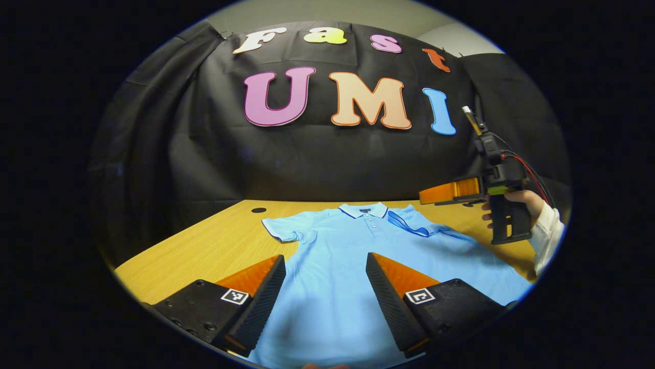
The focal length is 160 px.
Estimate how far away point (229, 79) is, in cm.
51.0
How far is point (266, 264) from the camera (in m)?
0.12
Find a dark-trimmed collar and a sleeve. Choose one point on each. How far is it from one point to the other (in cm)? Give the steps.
Dark-trimmed collar: at (378, 208), depth ≈ 51.9 cm
Sleeve: at (285, 228), depth ≈ 39.3 cm
Gap in the image plane ≈ 28.0 cm
Depth gap = 51.9 - 39.3 = 12.6 cm
Distance = sqrt(gap in the image plane^2 + depth gap^2) = sqrt(28.0^2 + 12.6^2) = 30.7 cm
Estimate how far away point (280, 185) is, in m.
0.66
